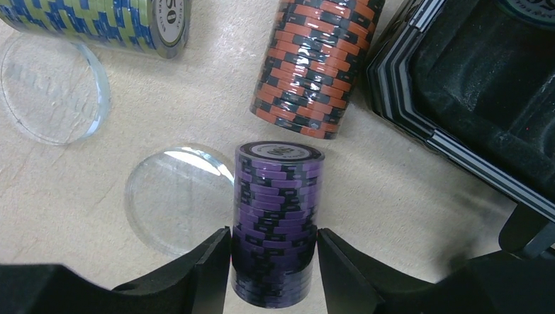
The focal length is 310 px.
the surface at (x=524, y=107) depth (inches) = 4.6
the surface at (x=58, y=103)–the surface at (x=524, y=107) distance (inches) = 8.5
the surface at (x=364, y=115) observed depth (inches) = 5.9
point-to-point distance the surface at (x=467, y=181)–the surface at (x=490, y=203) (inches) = 0.7
